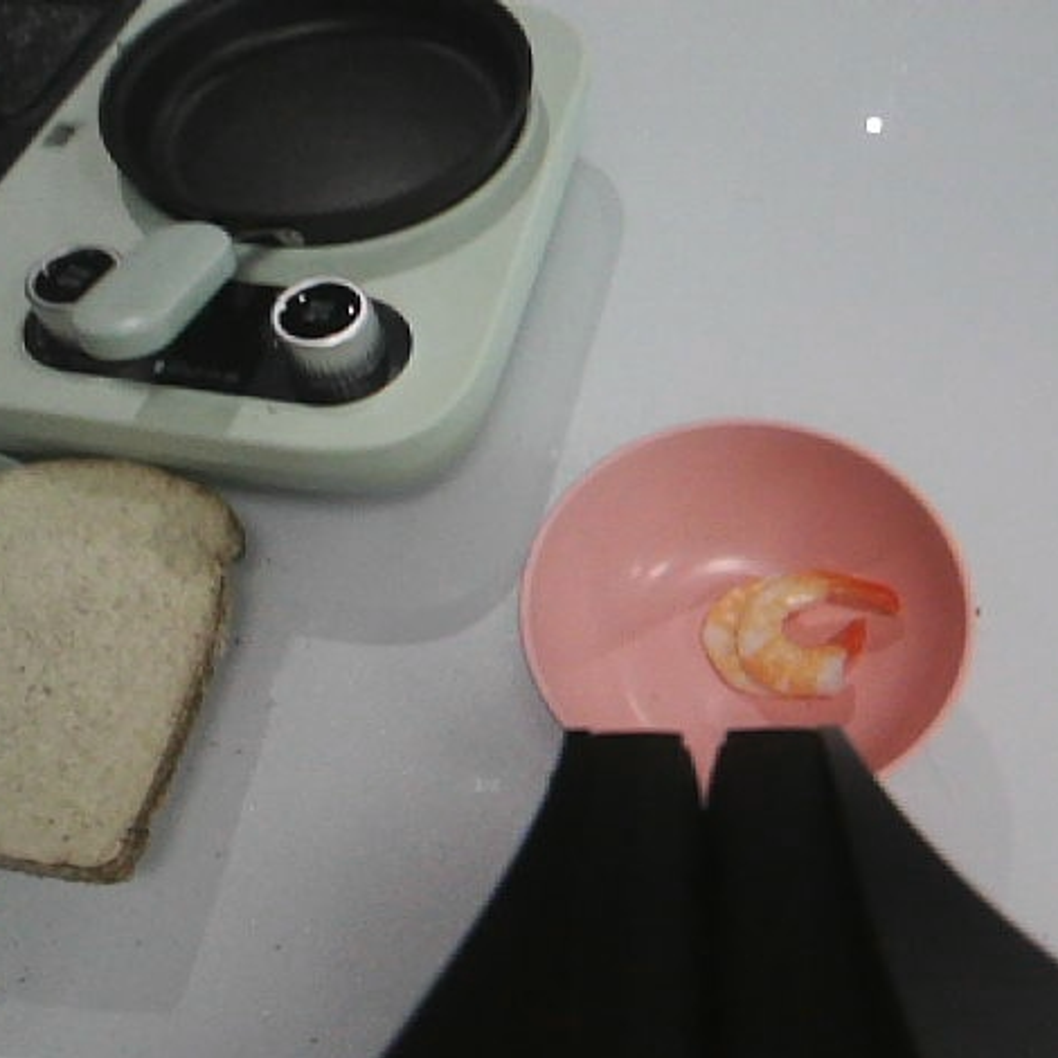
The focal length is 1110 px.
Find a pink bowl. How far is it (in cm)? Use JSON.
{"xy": [703, 507], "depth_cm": 37.7}
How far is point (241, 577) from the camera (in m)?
0.401
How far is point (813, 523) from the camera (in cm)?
37.6
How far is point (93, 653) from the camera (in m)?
0.346
